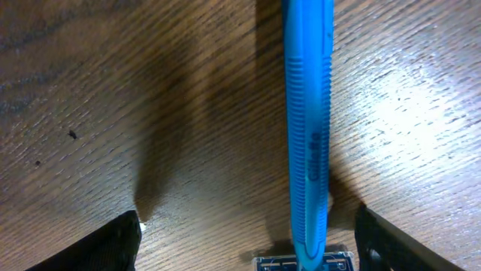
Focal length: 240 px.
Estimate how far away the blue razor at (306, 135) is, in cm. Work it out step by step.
Physical size ≈ 1.1 cm
Edges: (288, 135), (328, 135)
Apparent size = 328 - 288 = 40 px
Distance from the camera = focal length × physical size / apparent size = 240 × 1.1 / 40 = 6.6 cm
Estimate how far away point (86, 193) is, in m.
0.093
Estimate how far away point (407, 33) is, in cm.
6.4
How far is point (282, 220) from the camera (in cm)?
9.7
